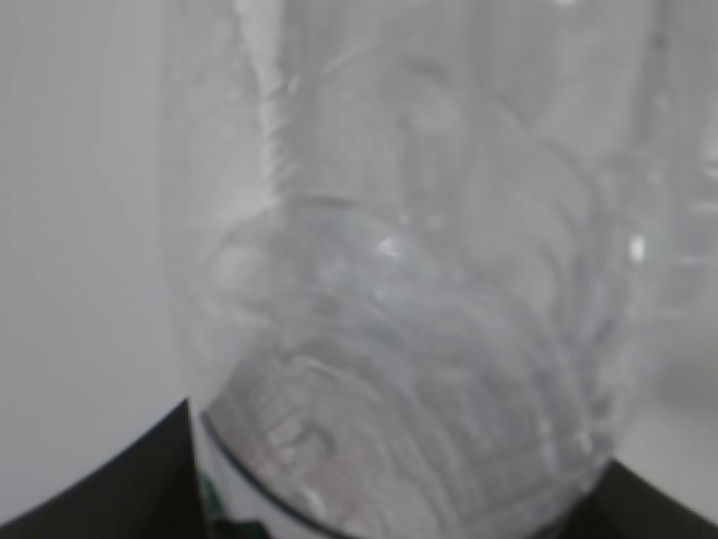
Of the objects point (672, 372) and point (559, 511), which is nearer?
point (559, 511)

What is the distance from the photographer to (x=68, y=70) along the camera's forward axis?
1.069ft

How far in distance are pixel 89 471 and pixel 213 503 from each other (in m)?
0.24

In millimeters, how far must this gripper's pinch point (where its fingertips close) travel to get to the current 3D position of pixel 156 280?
242

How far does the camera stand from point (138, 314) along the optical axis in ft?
1.07

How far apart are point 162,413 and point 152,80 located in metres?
0.20

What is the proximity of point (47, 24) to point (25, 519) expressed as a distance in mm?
335

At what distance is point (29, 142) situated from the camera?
309 mm

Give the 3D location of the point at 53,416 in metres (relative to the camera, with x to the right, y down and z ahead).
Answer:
(-0.163, 0.088, 0.296)

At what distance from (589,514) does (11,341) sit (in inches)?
12.02

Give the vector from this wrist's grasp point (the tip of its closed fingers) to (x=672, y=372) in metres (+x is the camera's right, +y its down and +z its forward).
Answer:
(0.119, 0.015, 0.094)

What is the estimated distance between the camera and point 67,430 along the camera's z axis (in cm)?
29.9

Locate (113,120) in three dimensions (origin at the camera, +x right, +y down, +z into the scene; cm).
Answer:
(-14.7, -7.8, 33.4)

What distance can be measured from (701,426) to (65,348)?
304 millimetres

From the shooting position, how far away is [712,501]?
0.21 m

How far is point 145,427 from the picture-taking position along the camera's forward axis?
31.7 centimetres

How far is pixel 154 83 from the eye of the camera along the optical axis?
13.59 inches

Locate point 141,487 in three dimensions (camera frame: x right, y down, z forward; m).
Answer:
(-0.029, 0.032, 0.075)

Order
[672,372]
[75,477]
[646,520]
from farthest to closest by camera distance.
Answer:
[75,477] → [672,372] → [646,520]

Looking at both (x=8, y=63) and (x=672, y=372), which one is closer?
(x=672, y=372)

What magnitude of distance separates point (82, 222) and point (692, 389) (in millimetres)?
310

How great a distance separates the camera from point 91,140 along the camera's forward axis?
0.33 meters

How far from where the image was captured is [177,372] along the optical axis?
1.081 ft

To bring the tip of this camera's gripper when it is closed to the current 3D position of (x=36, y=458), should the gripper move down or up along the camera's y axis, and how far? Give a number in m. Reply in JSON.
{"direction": "down", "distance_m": 0.076}

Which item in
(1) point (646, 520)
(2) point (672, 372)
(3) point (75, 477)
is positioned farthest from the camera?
(3) point (75, 477)

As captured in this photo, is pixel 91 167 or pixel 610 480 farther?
pixel 91 167

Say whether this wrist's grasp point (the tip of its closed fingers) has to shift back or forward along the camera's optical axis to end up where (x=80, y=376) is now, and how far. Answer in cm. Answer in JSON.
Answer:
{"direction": "forward", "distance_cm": 18.4}
